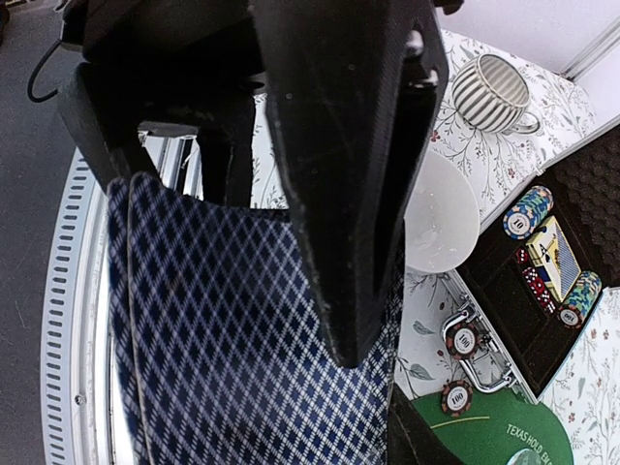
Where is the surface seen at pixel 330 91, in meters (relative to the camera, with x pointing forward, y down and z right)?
(0.039, -0.017, 0.002)

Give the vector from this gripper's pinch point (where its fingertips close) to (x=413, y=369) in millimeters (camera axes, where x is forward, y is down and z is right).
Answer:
(205, 86, 100)

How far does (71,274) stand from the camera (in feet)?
0.876

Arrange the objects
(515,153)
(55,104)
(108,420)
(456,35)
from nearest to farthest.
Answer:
(108,420), (55,104), (515,153), (456,35)

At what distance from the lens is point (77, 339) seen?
0.826 feet

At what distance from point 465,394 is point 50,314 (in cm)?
43.4

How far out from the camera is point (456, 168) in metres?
0.292

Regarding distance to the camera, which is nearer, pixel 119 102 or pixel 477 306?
pixel 119 102

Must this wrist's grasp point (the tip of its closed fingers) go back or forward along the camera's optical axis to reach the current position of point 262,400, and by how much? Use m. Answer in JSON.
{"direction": "back", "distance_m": 0.034}

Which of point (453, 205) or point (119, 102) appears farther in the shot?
point (453, 205)

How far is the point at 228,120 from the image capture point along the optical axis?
0.098m

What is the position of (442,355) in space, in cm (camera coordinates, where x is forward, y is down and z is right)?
(30.7, 12.9, 13.5)

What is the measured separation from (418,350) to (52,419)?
38.2 centimetres

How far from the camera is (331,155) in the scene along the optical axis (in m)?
0.043

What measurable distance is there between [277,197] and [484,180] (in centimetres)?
25.9

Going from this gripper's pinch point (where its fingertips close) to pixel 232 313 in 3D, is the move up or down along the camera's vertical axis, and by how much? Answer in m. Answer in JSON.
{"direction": "up", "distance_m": 0.036}

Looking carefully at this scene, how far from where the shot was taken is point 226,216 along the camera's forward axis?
65mm

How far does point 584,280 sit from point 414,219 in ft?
0.859

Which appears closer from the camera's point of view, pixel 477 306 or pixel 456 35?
pixel 477 306

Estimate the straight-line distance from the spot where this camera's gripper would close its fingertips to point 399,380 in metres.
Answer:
0.238

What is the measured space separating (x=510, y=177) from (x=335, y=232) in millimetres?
431

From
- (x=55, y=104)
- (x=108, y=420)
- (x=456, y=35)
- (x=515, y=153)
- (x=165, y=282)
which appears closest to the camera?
(x=165, y=282)

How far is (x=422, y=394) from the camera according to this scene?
292 millimetres

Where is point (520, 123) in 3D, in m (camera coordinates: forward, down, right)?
(0.367, -0.143, 0.281)

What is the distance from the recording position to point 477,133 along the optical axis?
1.292ft

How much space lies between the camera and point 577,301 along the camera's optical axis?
0.306 metres
